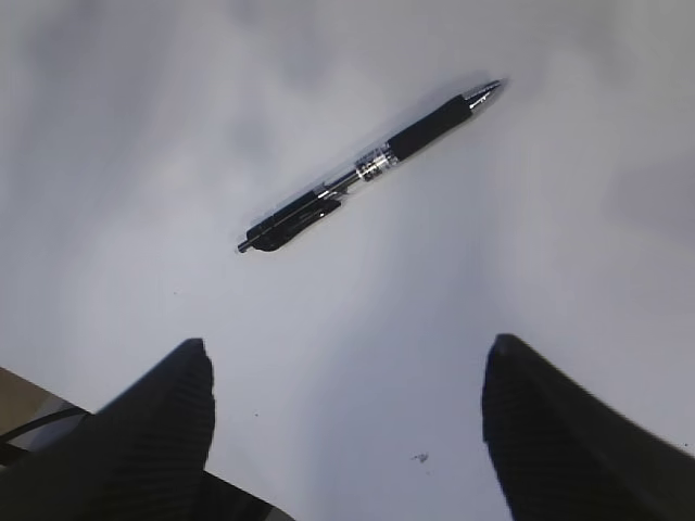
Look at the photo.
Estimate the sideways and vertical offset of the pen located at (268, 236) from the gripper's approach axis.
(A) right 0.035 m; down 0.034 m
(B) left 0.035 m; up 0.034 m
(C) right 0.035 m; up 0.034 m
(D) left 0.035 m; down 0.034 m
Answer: (D) left 0.035 m; down 0.034 m
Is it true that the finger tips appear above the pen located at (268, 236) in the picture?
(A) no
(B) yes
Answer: (A) no
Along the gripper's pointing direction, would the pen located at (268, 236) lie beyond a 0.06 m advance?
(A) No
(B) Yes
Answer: (B) Yes
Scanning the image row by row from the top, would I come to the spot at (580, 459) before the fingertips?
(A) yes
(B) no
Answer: (B) no
